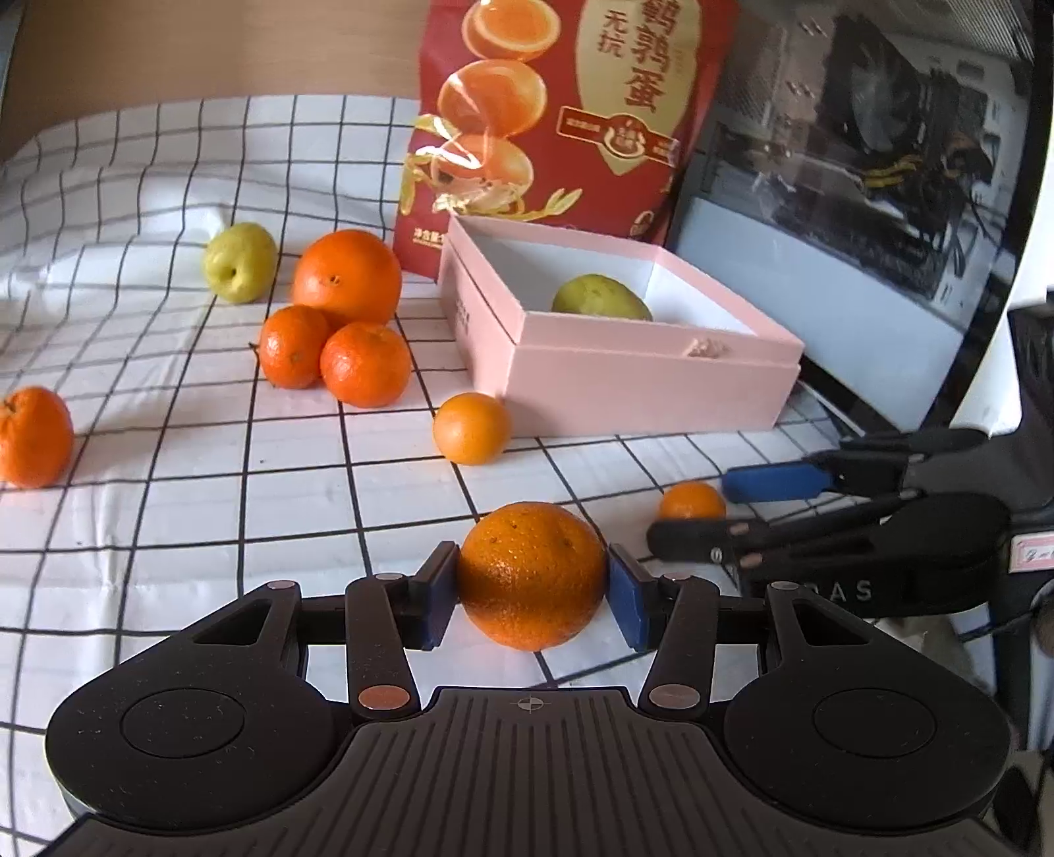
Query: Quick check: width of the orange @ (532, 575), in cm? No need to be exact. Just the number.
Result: 4
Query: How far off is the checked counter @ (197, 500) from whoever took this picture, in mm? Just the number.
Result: 167
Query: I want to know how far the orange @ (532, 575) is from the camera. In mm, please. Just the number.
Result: 121
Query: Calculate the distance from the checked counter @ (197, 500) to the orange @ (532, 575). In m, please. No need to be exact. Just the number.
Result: 0.14
